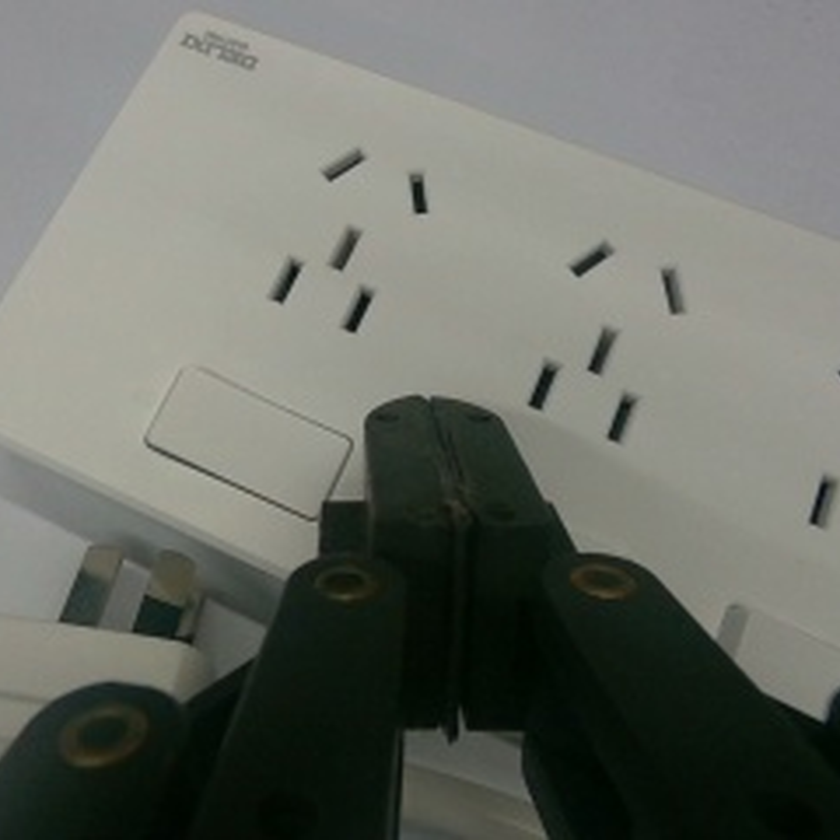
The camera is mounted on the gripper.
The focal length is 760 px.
Q1. Moving a pointer leftward across the image, is the rocker switch reached after the white power strip?
1. yes
2. no
A1. 1

Q2. A horizontal scan of the image sees the rocker switch before the white power strip. At which edge, right or left, does the scan finish?
1. left
2. right
A2. 2

